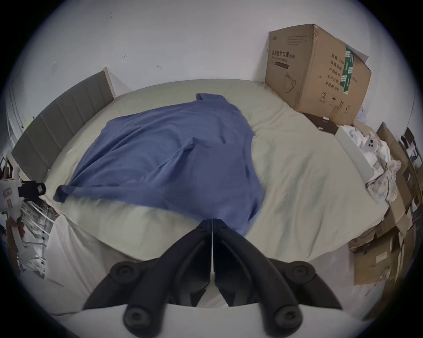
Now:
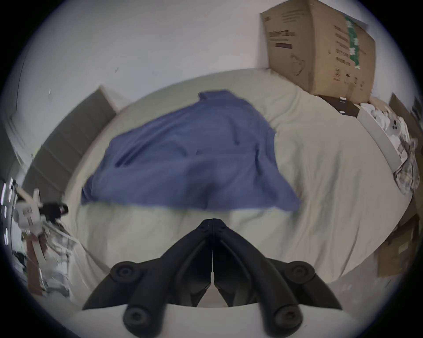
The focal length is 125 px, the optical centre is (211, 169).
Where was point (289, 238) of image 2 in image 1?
[256, 212]
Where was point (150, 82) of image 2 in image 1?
[153, 75]
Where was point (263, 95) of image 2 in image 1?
[251, 105]
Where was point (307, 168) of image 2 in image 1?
[277, 164]
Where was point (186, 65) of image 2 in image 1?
[189, 66]
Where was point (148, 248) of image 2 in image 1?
[133, 213]
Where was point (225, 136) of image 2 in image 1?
[212, 132]
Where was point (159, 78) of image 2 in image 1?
[162, 74]
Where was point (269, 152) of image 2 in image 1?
[246, 148]
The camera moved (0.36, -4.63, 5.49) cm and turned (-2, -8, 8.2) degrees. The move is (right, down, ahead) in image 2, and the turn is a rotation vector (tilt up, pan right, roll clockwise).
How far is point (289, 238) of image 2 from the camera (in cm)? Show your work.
In image 1: (256, 212)
Lens distortion: too large to triangulate
Estimated depth: about 14.8 cm
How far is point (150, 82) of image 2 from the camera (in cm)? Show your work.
In image 1: (153, 75)
Lens distortion: too large to triangulate
Estimated depth: about 84.4 cm
